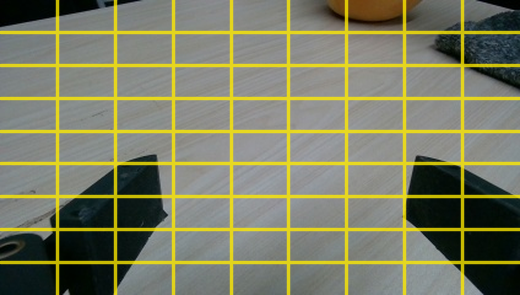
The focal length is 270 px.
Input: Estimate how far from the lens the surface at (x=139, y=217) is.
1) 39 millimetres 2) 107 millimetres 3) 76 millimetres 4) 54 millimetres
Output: 3)
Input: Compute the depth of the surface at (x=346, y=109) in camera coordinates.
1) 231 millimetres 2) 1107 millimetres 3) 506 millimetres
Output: 1)
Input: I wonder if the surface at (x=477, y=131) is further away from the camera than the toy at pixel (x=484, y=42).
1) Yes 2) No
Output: 2)
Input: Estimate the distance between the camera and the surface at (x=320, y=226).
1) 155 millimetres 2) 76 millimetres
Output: 1)
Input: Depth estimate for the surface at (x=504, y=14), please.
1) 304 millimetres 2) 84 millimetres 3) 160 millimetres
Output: 1)
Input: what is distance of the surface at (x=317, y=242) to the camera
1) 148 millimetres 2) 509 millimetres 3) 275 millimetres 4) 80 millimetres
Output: 1)
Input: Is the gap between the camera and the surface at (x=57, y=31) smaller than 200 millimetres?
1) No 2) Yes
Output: 1)
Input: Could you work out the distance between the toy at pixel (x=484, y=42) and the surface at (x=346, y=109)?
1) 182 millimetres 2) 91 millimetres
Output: 1)
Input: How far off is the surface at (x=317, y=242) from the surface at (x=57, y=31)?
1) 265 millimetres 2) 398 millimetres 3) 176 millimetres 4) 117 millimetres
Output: 2)
